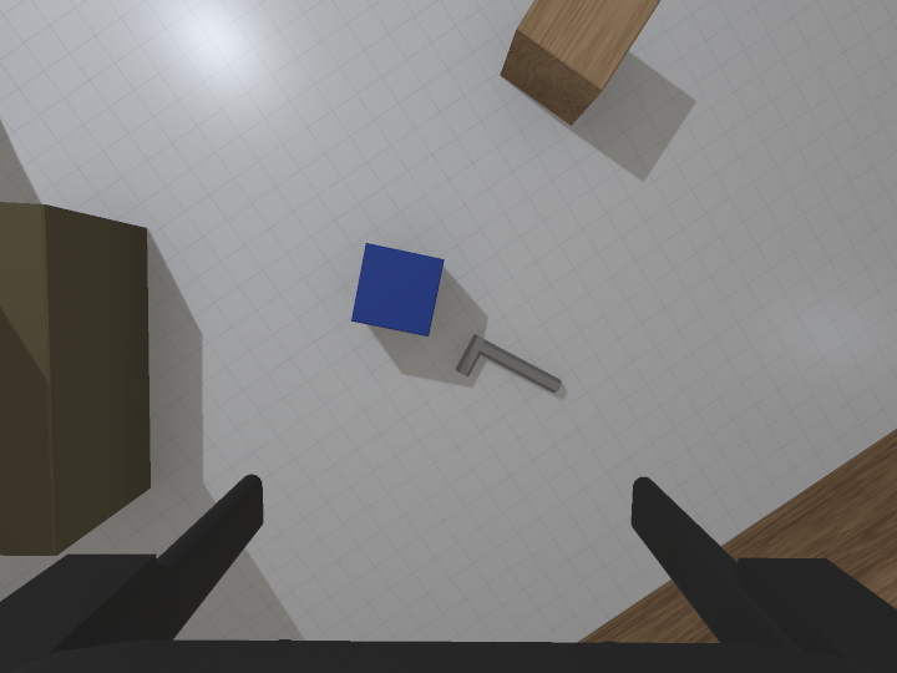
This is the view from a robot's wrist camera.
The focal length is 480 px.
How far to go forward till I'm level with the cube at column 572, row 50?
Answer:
9.6 centimeters
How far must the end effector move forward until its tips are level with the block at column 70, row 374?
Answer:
7.0 centimeters
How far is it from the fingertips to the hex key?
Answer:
13.7 centimeters
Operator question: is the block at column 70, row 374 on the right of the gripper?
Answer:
nope
